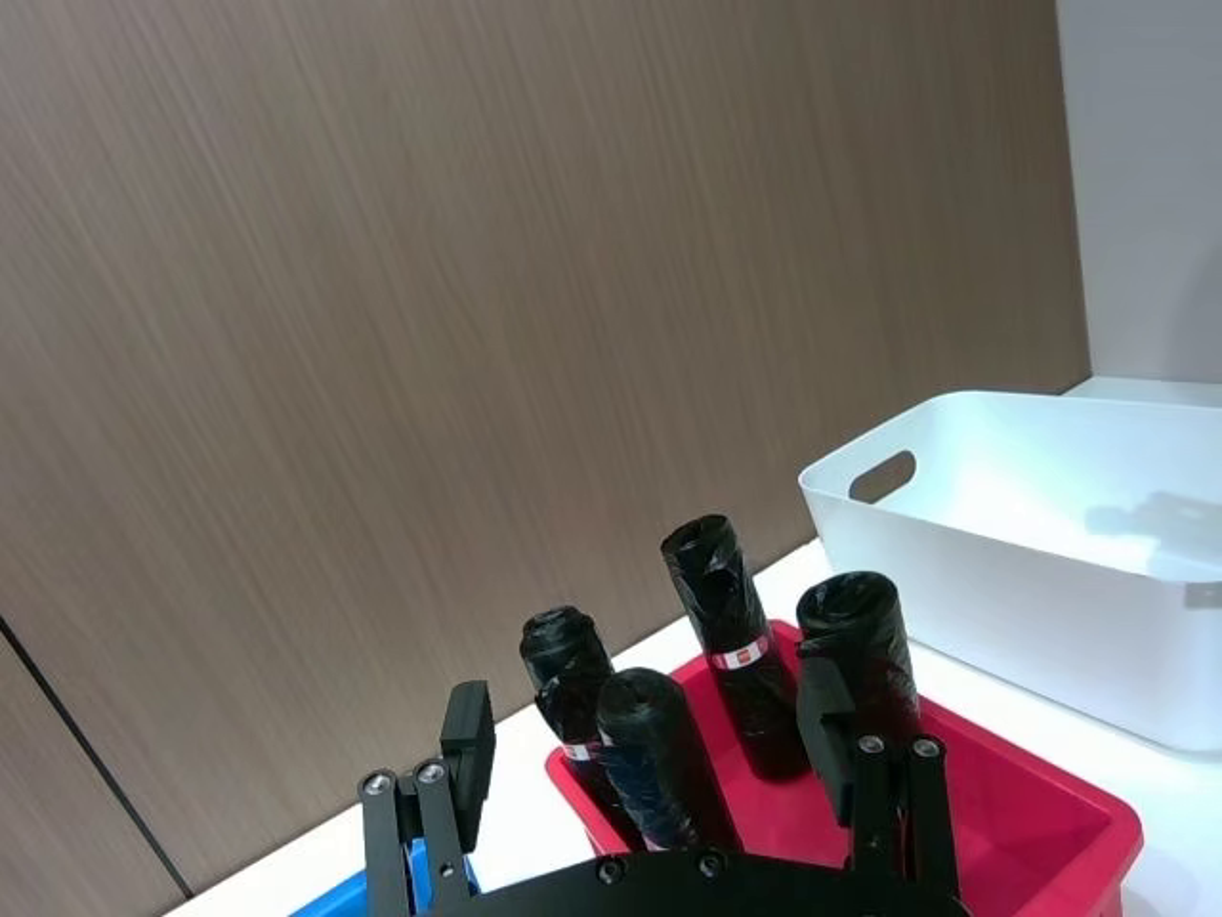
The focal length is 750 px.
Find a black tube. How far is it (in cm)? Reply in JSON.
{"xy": [655, 755], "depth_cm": 29.4}
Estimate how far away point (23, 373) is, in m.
0.426
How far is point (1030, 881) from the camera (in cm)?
33.8
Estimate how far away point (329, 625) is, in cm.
52.1
